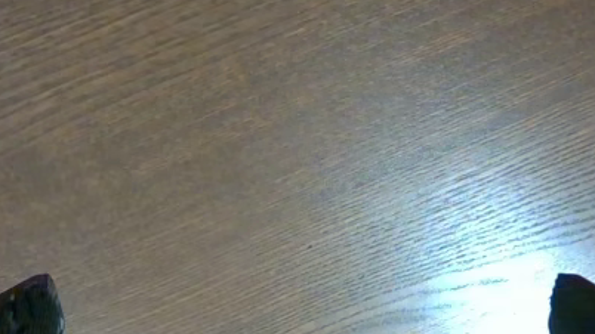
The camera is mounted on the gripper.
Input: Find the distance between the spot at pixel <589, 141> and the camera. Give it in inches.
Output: 10.0 in from the camera.
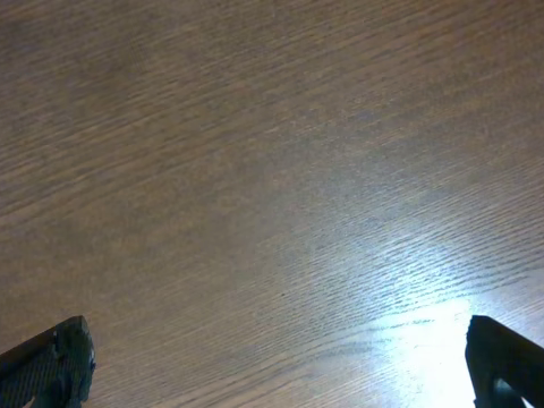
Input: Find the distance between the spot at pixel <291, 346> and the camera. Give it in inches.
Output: 9.9 in from the camera.
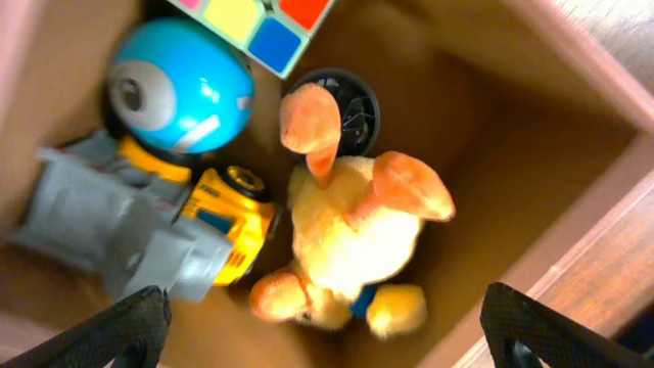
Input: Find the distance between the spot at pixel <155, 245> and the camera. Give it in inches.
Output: 5.2 in from the camera.
